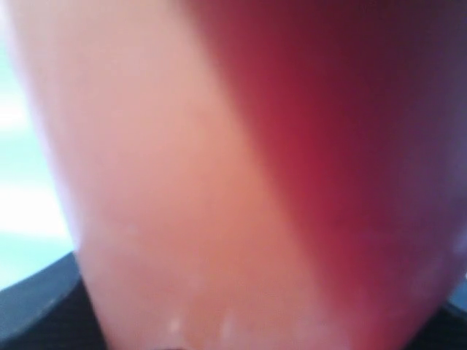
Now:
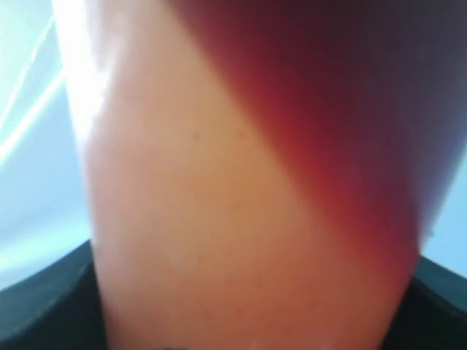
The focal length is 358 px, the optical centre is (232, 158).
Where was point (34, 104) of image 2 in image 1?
out of view
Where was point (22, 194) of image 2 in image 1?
out of view
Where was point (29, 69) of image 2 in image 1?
out of view
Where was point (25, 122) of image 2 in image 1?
out of view
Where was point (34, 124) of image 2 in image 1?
out of view
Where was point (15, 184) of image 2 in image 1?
out of view
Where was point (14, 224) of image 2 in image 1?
out of view
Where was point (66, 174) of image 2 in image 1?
out of view
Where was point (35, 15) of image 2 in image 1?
out of view
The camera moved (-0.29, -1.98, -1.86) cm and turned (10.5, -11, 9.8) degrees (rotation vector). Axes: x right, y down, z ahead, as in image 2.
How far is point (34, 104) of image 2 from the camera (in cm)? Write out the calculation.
Match in image 1: out of view, so can't triangulate
Estimated depth ≈ 41.8 cm
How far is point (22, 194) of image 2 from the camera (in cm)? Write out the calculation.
Match in image 1: out of view, so can't triangulate
Estimated depth ≈ 41.0 cm
